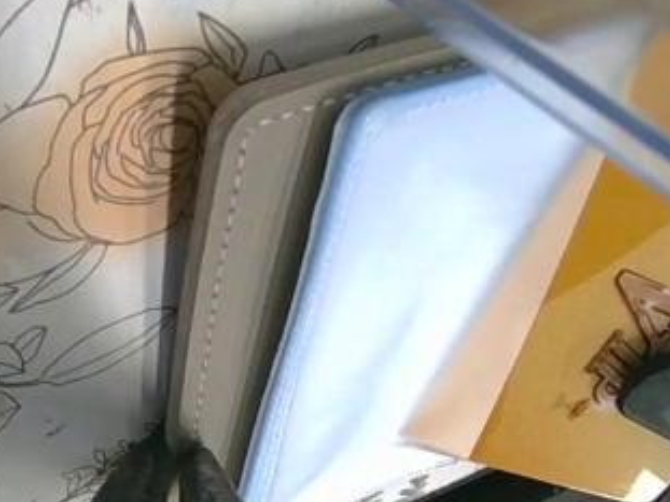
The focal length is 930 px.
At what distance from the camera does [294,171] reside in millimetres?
119

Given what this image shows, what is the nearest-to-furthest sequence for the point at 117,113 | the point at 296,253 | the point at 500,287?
1. the point at 117,113
2. the point at 296,253
3. the point at 500,287

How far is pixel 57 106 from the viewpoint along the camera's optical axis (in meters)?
0.10

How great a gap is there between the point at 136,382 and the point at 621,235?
79 mm

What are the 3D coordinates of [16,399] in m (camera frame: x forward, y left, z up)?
(0.118, 0.043, -0.020)

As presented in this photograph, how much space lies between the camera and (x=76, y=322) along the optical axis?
11.7 centimetres

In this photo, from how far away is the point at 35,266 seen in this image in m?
0.11

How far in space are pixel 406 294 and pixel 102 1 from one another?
69 mm

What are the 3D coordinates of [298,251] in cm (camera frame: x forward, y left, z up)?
(12.8, 0.5, 0.0)

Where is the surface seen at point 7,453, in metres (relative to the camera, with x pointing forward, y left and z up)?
(0.123, 0.046, -0.028)

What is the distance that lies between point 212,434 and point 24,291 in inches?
1.82

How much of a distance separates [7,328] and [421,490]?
141 millimetres

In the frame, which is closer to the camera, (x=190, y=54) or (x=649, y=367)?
(x=190, y=54)

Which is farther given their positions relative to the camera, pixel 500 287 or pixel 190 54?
pixel 500 287

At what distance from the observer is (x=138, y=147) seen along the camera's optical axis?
0.348ft

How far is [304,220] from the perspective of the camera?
0.411 feet

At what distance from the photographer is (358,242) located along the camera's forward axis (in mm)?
130

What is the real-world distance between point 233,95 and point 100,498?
0.05 m

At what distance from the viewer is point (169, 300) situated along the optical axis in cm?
12.5

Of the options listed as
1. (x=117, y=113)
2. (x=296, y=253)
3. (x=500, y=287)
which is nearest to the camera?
(x=117, y=113)

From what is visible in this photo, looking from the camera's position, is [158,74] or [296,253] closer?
[158,74]

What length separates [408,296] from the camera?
14.4cm

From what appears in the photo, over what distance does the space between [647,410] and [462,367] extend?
0.03m
